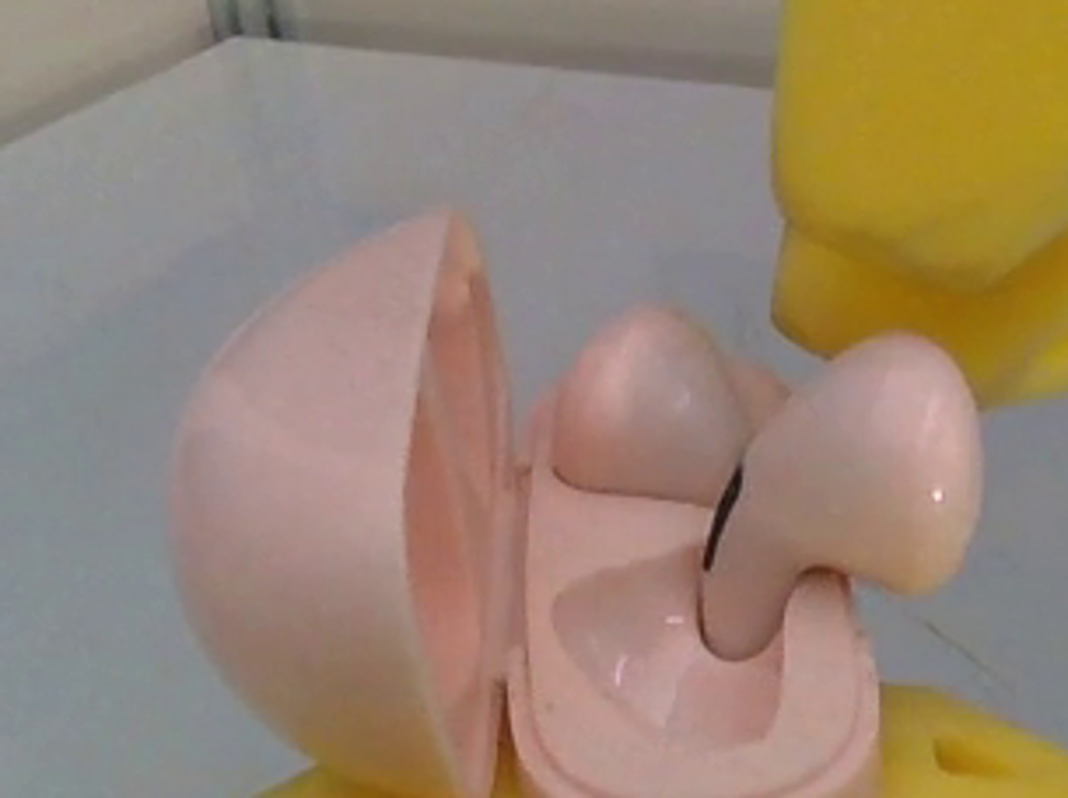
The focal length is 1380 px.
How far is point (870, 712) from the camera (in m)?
0.07
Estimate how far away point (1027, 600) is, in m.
0.31
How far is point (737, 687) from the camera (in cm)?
7.7
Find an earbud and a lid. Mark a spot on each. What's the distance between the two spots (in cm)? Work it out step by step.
Earbud: at (863, 477), depth ≈ 7.6 cm
Lid: at (341, 460), depth ≈ 6.8 cm
Offset in the image plane ≈ 2.7 cm
Depth offset = 7.6 − 6.8 = 0.8 cm
Total distance = √(offset in the image plane² + depth offset²) = √(2.7² + 0.8²) = 2.8 cm
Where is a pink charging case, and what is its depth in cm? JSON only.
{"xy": [393, 579], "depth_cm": 6.3}
